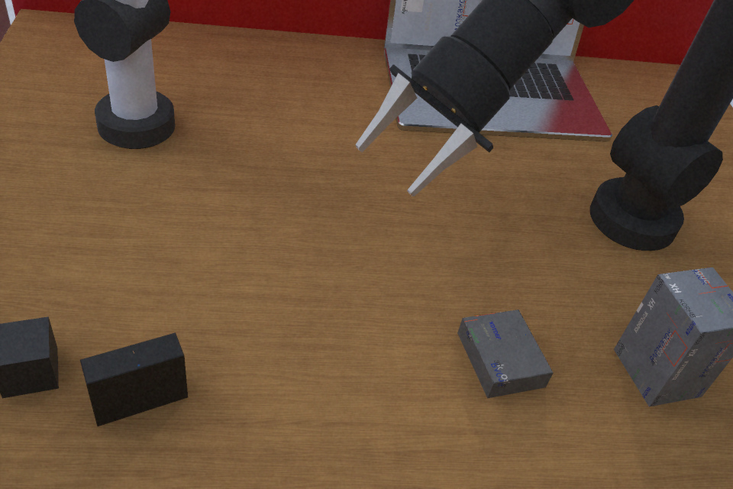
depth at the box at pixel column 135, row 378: 65.4 cm
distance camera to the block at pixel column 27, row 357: 66.3 cm
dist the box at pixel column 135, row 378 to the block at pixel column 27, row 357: 10.4 cm
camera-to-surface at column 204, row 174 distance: 95.4 cm
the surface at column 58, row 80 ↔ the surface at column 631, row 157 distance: 81.3 cm
